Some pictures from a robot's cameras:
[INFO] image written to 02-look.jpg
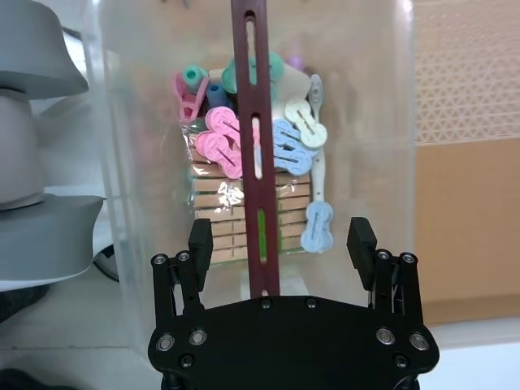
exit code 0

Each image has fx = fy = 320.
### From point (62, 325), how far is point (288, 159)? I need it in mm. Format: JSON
{"value_mm": 966}

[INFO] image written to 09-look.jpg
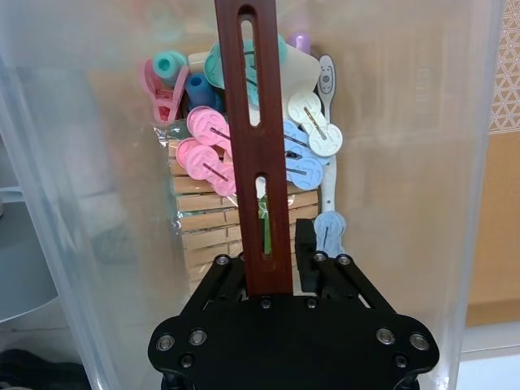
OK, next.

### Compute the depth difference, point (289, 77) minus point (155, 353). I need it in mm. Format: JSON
{"value_mm": 121}

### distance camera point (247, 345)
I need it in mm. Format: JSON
{"value_mm": 107}

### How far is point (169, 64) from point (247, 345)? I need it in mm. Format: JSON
{"value_mm": 194}

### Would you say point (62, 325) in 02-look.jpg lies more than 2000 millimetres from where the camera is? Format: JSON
{"value": false}

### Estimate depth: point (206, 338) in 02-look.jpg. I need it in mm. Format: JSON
{"value_mm": 109}

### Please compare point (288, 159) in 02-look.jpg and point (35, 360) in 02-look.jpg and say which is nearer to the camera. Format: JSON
{"value": "point (288, 159) in 02-look.jpg"}

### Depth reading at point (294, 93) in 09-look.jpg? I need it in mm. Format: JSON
{"value_mm": 230}

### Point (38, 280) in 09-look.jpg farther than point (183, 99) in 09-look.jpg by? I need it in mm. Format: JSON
{"value_mm": 47}

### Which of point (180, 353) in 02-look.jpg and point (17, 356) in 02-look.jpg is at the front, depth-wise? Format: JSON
{"value": "point (180, 353) in 02-look.jpg"}

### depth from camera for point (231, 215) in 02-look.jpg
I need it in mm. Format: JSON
{"value_mm": 312}

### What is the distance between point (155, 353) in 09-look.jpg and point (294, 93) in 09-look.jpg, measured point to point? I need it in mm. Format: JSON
{"value_mm": 187}

